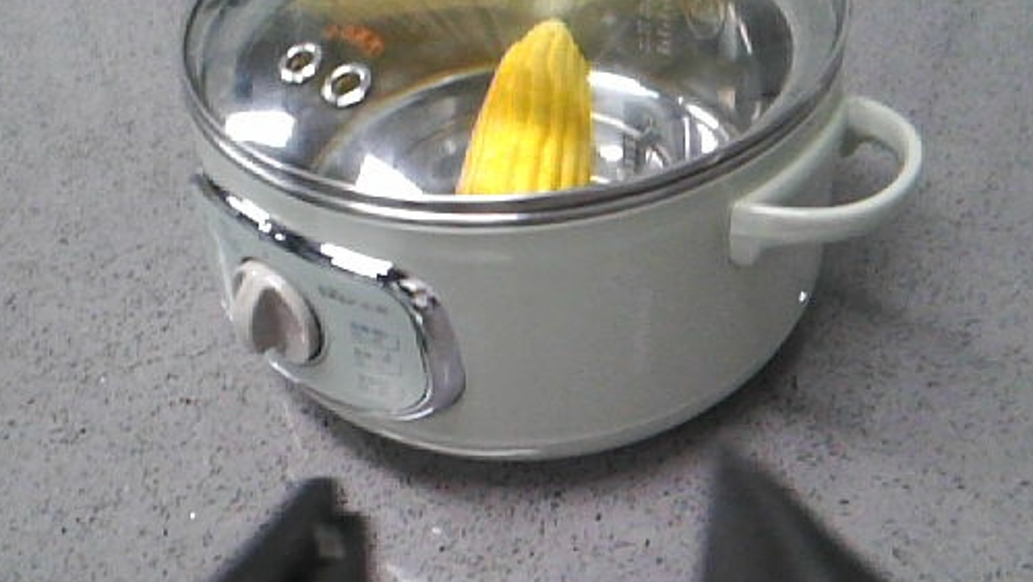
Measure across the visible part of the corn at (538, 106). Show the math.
Real span ≈ 4.4 cm
Edge pixels: (483, 106), (591, 106)
Span in pixels = 591 - 483 = 108 px
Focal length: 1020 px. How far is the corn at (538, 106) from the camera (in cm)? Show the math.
Depth = focal length * real span / span in pixels = 1020 * 4.4 / 108 = 41.6 cm
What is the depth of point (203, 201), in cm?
35.0
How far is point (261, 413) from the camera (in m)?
0.42
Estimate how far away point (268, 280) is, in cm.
32.5
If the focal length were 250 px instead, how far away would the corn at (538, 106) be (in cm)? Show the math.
Depth = focal length * real span / span in pixels = 250 * 4.4 / 108 = 10.2 cm
